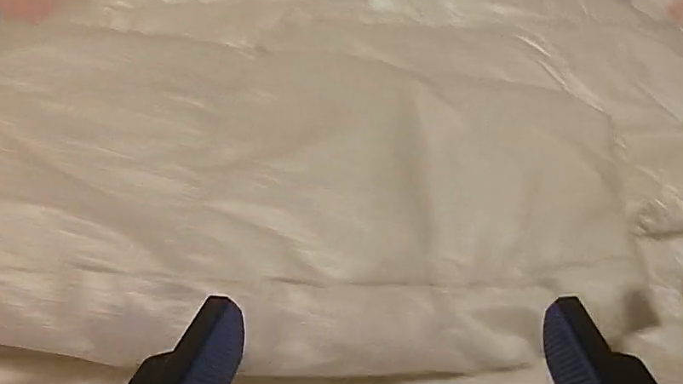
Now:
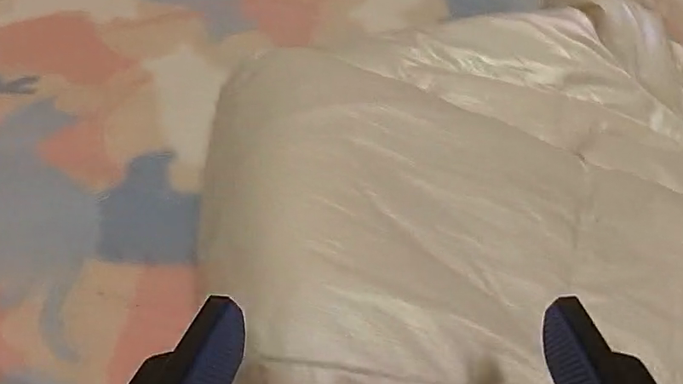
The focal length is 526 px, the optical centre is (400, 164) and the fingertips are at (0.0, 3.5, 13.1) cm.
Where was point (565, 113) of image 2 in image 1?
[256, 14]
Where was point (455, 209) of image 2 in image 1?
[77, 124]
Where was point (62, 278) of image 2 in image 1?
out of view
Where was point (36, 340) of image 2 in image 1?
out of view
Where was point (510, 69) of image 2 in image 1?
out of view
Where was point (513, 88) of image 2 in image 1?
[204, 4]
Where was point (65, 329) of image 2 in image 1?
out of view
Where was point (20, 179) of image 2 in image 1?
out of view
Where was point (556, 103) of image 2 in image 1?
[248, 7]
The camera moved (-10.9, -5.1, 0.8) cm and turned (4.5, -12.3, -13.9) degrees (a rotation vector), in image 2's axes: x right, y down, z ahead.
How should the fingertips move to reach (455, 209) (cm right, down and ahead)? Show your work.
Same point in image 1: (77, 124)
Lens distortion: too large to triangulate
Depth by eye ≈ 22.7 cm
Right of the camera = (x − centre x) × depth ÷ focal length = (455 − 400) × 22.7 ÷ 526 = 2.4 cm
Down from the camera = (y − centre y) × depth ÷ focal length = (209 − 164) × 22.7 ÷ 526 = 1.9 cm
From the fingertips = (right, down, depth) − fingertips = (2.4, 1.9, 22.7) − (0.0, 3.5, 13.1) = (2.4, -1.6, 9.6) cm
Would the fingertips close on that exact spot? no
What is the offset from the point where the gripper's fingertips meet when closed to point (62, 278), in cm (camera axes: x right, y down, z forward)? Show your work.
Same point in image 1: out of view, so can't triangulate
Depth by eye ≈ 23.3 cm
Right of the camera ≈ -18.0 cm
Down from the camera ≈ 6.1 cm
From the fingertips = (right, down, depth) − fingertips = (-18.0, 6.1, 23.3) − (0.0, 3.5, 13.1) = (-18.0, 2.6, 10.2) cm
Would the fingertips close on that exact spot? no
